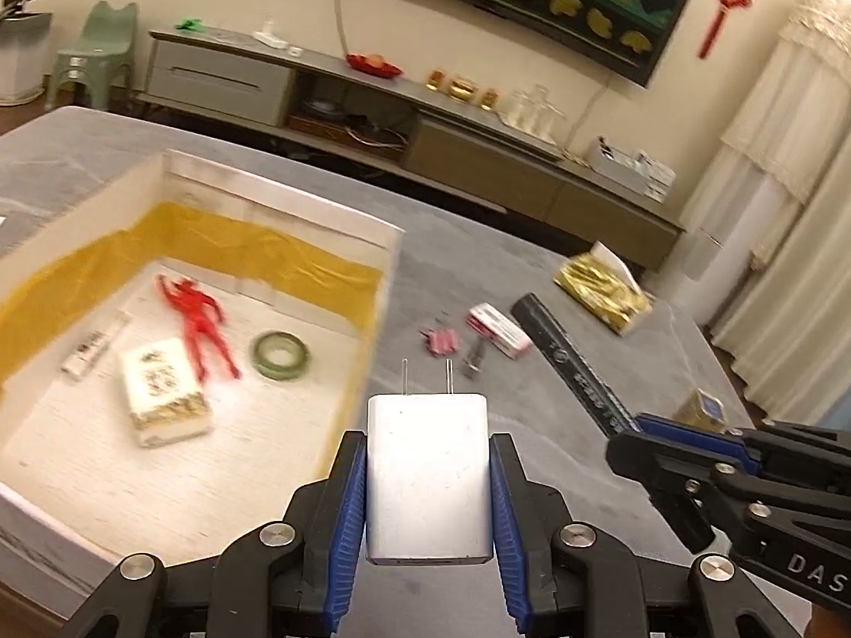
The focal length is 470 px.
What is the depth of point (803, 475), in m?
0.137
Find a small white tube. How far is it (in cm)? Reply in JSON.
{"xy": [94, 346], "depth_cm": 29.8}
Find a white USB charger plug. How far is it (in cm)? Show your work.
Position in the image: (428, 475)
Endpoints: (366, 464), (489, 462)
Span in the image = sqrt((489 - 366)^2 + (464 - 462)^2) = 123 px
Physical span: about 2.9 cm
Depth = focal length * physical span / span in the image = 470 * 2.9 / 123 = 11.1 cm
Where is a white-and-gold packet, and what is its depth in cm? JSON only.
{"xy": [163, 391], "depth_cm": 28.2}
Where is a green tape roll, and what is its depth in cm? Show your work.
Position in the image: (282, 354)
Endpoints: (251, 356), (310, 356)
Span in the image = 310 - 251 = 59 px
Physical span: about 4.9 cm
Depth = focal length * physical span / span in the image = 470 * 4.9 / 59 = 39.0 cm
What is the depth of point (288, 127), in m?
1.610
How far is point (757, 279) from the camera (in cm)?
173.8
